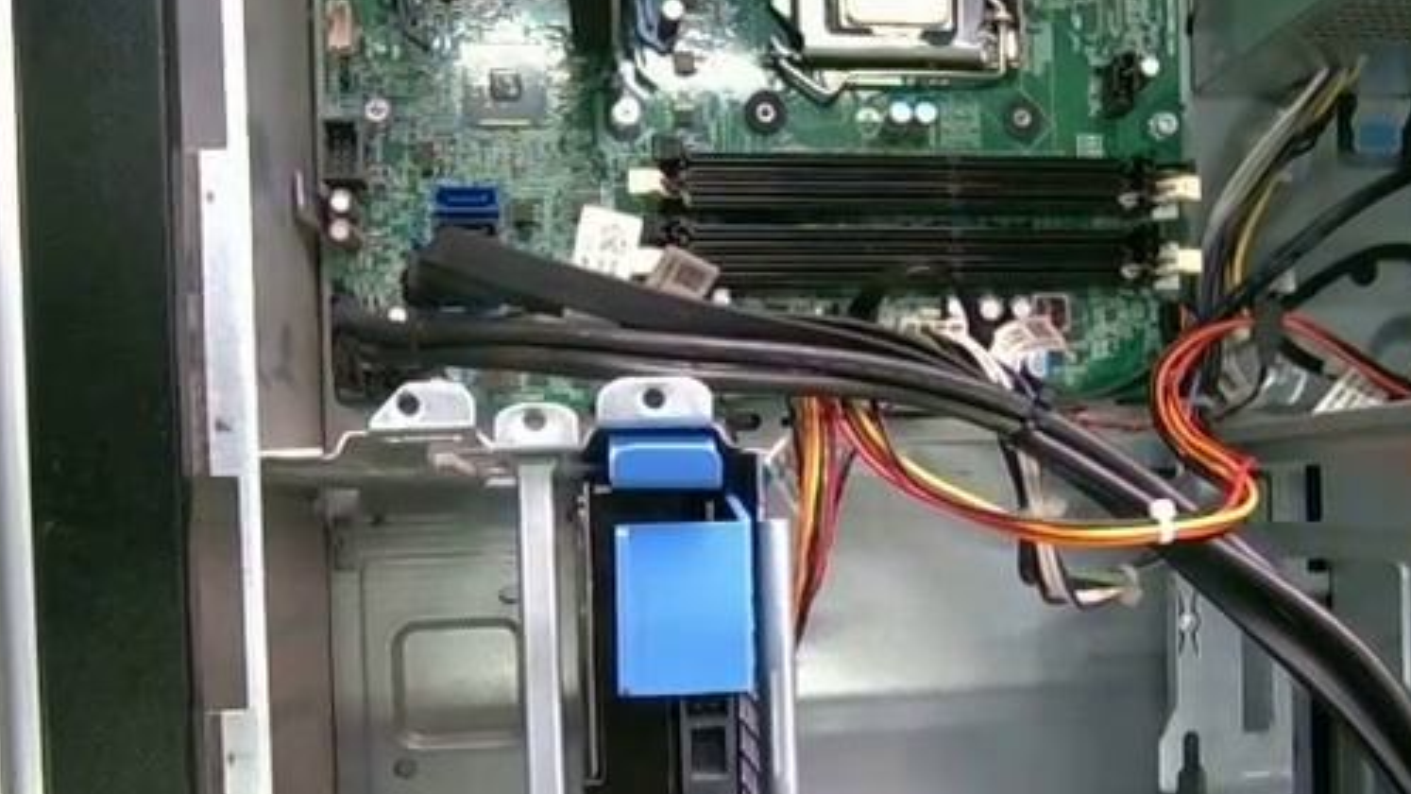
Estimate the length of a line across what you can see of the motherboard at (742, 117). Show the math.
Real span ≈ 24.6 cm
Edges: (321, 117), (1182, 117)
Span in pixels = 1182 − 321 = 861 px
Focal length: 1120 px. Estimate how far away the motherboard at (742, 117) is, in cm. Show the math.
Distance from the camera = focal length × real span ÷ span in pixels = 1120 × 24.6 ÷ 861 = 32.0 cm
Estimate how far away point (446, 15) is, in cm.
30.4
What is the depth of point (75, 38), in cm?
14.4
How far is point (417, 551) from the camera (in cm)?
31.9
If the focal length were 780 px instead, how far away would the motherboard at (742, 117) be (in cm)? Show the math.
Distance from the camera = focal length × real span ÷ span in pixels = 780 × 24.6 ÷ 861 = 22.3 cm
